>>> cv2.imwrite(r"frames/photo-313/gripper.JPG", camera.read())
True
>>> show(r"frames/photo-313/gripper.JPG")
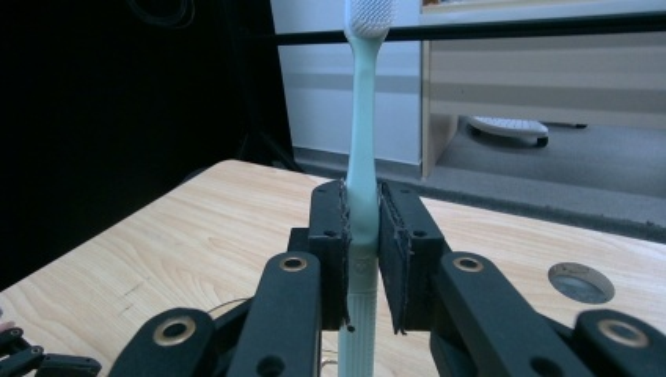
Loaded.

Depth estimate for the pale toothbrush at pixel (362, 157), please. Roughly 0.103 metres.
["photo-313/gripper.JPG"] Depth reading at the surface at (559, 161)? Looks like 1.573 metres.
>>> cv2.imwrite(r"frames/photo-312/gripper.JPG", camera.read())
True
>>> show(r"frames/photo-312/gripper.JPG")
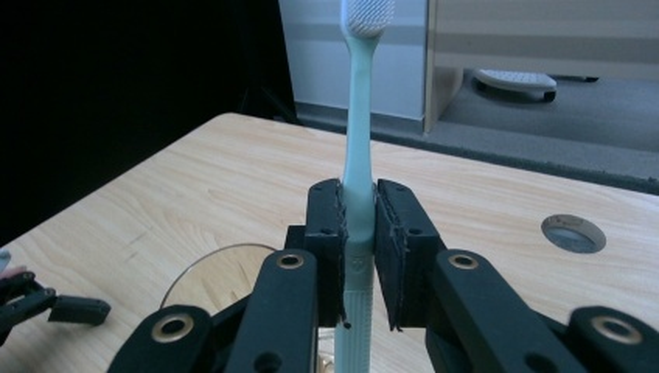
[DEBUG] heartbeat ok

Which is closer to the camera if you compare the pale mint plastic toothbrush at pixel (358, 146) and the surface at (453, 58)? Going with the pale mint plastic toothbrush at pixel (358, 146).
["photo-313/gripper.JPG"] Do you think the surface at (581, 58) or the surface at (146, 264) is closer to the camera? The surface at (146, 264), I think.
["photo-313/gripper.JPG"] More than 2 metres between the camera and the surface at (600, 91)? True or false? False.
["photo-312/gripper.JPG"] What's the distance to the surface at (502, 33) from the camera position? I'd say 1.209 metres.
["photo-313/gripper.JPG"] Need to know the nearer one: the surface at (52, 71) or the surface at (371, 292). It's the surface at (371, 292).
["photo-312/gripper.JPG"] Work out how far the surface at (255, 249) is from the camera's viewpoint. The depth is 0.214 metres.
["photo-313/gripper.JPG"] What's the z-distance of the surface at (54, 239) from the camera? It's about 1.114 metres away.
